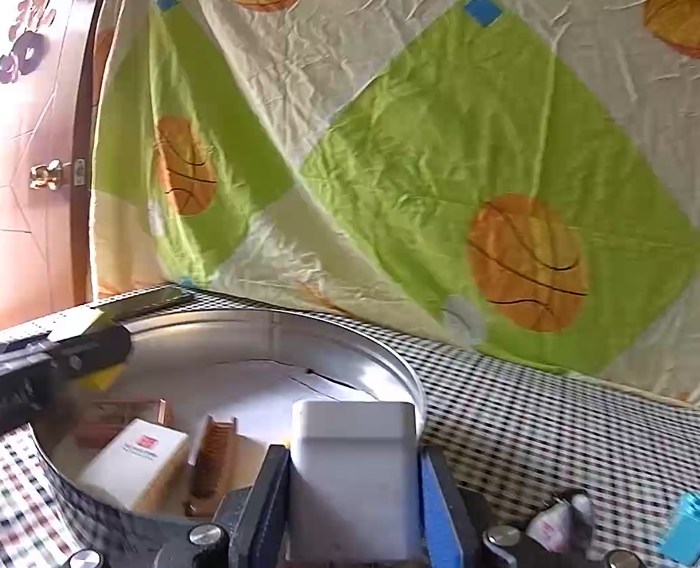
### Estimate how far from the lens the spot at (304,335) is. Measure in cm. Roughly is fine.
38 centimeters

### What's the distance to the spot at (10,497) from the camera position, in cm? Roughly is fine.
18 centimeters

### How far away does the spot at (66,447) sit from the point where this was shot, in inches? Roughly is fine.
9 inches

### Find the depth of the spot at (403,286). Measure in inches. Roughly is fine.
21 inches

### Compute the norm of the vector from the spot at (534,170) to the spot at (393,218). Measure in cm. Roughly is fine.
18 centimeters

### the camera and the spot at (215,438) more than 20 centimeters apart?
yes

